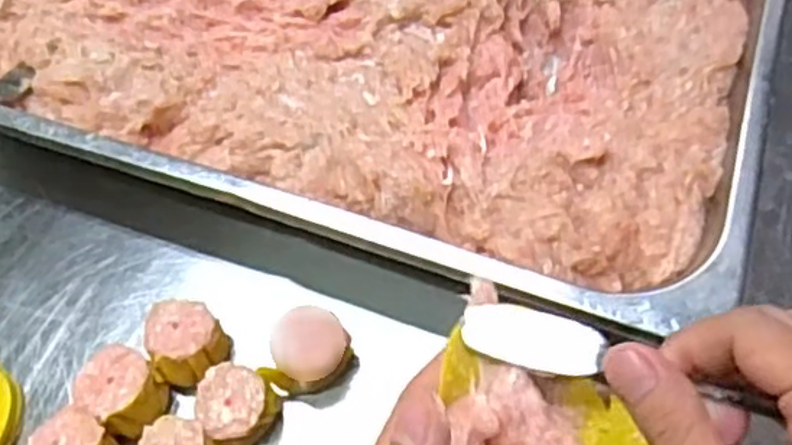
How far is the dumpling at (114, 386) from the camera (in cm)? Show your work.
Edges: (89, 359), (152, 422)
Real size ≈ 4.5 cm
Apparent size = √((152 - 89)² + (422 - 359)²) = 89 px
Focal length ≈ 850 px
Distance = focal length × real size / apparent size = 850 × 4.5 / 89 = 43.0 cm
